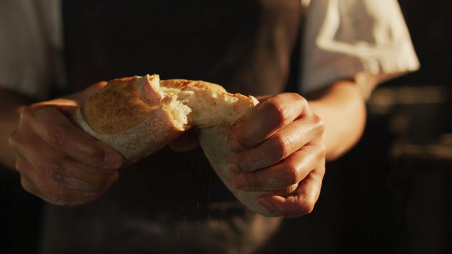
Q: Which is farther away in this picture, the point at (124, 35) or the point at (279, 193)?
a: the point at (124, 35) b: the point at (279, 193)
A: a: the point at (124, 35)
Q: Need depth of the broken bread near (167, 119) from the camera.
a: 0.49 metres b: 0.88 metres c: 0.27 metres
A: a: 0.49 metres
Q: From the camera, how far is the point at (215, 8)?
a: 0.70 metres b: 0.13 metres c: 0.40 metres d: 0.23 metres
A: a: 0.70 metres
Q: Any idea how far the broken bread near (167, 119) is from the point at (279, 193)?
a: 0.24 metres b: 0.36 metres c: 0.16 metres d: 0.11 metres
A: d: 0.11 metres
